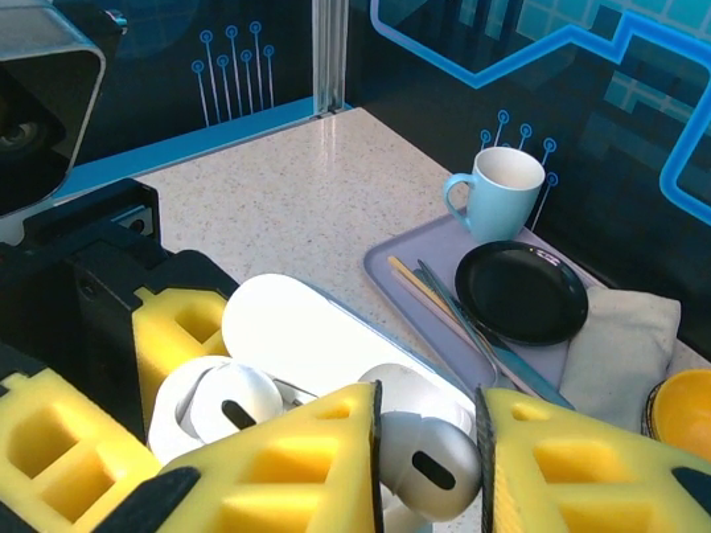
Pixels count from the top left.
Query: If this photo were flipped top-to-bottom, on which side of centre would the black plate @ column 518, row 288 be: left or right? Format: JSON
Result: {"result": "right"}
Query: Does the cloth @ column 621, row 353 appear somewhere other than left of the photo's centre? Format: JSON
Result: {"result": "yes"}
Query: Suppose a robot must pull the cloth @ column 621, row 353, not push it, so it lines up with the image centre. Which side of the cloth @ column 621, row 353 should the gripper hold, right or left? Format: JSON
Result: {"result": "left"}
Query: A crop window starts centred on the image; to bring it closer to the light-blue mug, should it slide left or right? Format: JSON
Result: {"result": "right"}
